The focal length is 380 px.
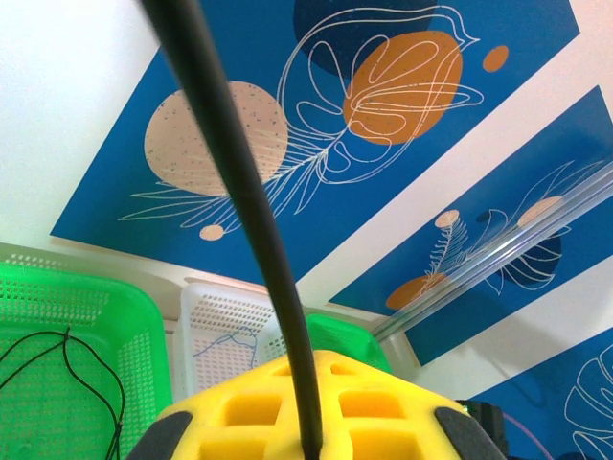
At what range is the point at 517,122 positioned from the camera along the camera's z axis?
0.583 metres

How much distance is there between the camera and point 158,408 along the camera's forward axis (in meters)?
0.473

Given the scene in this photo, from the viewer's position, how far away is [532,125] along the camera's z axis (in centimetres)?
59.7

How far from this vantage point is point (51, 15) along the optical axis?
1.030 ft

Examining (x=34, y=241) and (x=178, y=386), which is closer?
(x=34, y=241)

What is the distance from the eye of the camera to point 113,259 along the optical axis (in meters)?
0.549

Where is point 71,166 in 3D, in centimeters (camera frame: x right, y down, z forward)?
(-26.5, -7.1, 42.0)

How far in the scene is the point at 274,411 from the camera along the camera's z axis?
2.83 inches

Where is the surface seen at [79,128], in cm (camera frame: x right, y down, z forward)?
(-23.9, -10.5, 39.1)

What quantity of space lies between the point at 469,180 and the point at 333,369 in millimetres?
651

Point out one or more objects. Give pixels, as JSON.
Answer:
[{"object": "black cable", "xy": [239, 192]}]

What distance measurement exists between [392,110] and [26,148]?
425 millimetres

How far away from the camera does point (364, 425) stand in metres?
0.060

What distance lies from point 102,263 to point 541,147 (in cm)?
73.6

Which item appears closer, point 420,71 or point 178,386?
point 420,71

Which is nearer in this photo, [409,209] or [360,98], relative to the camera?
[360,98]

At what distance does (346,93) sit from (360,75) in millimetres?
26

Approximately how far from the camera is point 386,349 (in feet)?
3.359
